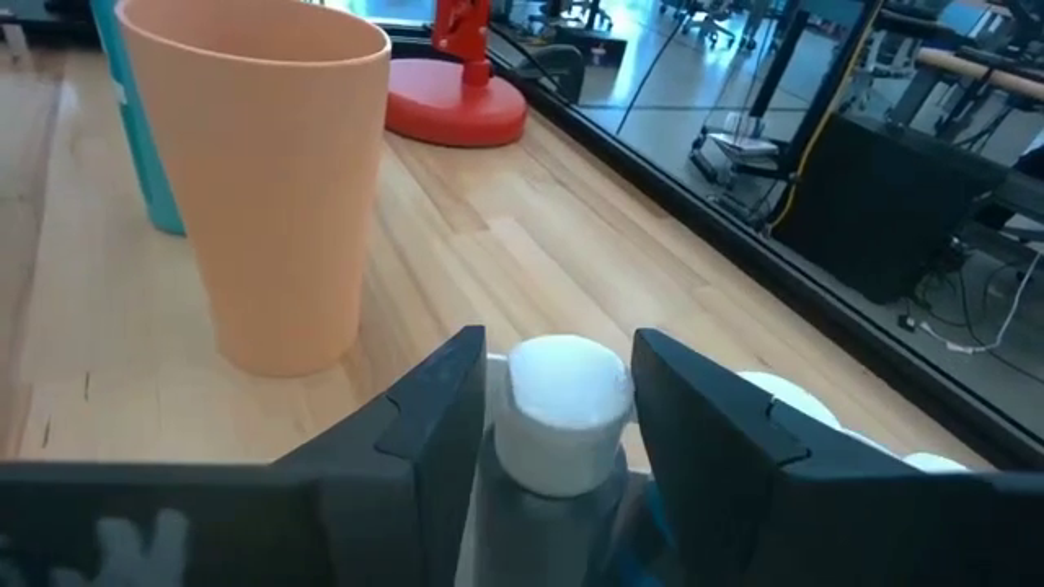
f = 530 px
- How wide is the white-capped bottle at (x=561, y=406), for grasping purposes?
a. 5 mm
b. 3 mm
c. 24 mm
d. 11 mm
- c. 24 mm
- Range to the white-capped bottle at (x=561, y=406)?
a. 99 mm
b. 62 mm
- a. 99 mm
